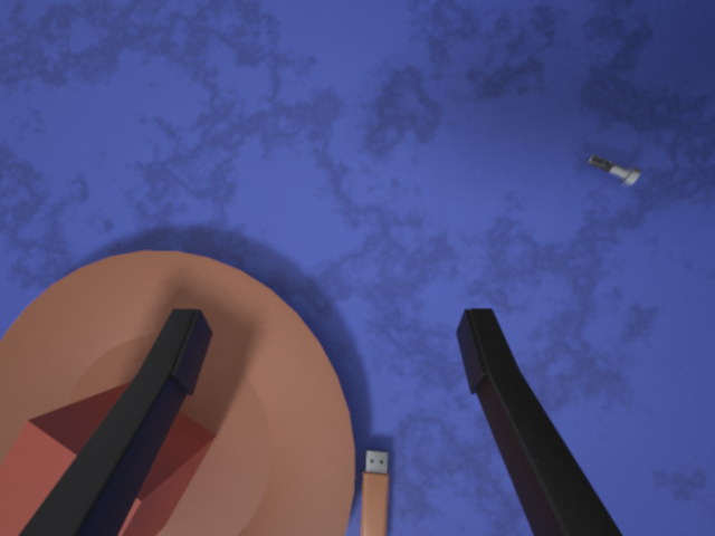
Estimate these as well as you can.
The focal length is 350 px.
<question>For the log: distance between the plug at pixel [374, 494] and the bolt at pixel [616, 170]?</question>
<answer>They're about 223 millimetres apart.</answer>
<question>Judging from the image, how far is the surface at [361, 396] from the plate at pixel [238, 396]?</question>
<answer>About 74 millimetres apart.</answer>
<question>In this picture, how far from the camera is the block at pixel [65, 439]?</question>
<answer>Depth: 153 millimetres.</answer>
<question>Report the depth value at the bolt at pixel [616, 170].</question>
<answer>Approximately 188 millimetres.</answer>
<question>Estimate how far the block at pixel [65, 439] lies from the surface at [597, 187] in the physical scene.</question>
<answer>296 millimetres or so.</answer>
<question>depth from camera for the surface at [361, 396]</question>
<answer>Roughly 204 millimetres from the viewpoint.</answer>
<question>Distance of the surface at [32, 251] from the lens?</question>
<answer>Maybe 230 millimetres.</answer>
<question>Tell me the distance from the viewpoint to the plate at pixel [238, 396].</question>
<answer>The plate at pixel [238, 396] sits about 207 millimetres away.</answer>
